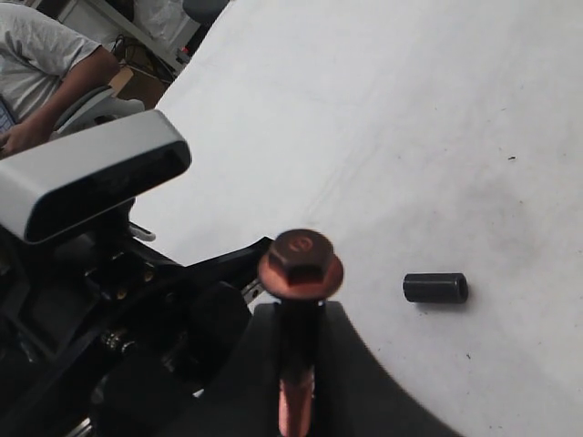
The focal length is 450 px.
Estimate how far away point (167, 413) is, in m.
0.129
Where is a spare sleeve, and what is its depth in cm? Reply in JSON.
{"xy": [436, 289], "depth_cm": 26.1}
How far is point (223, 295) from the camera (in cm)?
15.0
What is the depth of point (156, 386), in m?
0.131
